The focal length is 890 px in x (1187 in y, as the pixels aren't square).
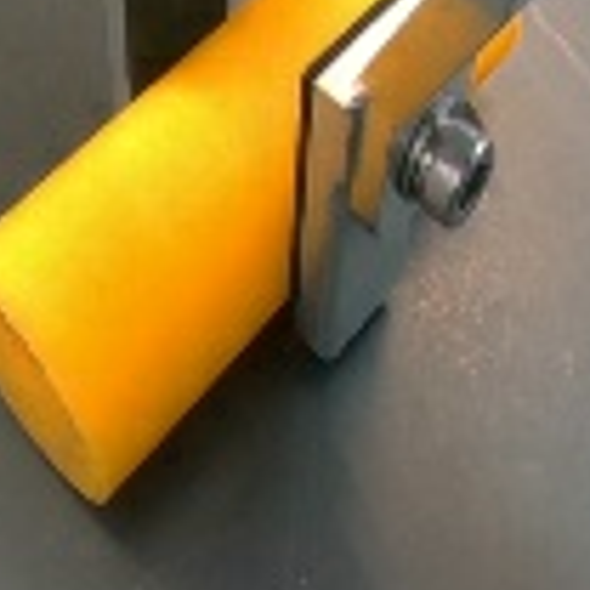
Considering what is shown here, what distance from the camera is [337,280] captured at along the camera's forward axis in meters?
0.127

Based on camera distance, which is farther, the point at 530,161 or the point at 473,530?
the point at 530,161

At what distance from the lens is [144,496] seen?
12.9cm

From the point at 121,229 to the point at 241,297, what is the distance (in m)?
0.019

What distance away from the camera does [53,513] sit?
0.413 ft

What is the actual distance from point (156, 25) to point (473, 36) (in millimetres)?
52

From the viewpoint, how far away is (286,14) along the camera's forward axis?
0.140 m

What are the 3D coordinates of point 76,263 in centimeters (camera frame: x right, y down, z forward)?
(-2.9, -0.3, 11.4)

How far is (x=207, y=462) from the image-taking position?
0.132 m

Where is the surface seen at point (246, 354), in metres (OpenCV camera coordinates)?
(-0.008, 0.007, 0.143)

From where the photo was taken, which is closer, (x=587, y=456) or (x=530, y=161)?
(x=587, y=456)

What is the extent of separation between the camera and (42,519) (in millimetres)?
126

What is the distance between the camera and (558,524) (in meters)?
0.131

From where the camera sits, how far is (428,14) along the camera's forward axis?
0.359 ft

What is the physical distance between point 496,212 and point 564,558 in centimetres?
5.1

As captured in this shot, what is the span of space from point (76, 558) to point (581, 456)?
3.00 inches

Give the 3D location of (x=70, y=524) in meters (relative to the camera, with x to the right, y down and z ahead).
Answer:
(-0.033, 0.025, 0.125)

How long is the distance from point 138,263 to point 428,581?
0.052 meters

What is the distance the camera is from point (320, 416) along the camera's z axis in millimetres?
137

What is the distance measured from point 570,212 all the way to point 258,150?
6.4cm
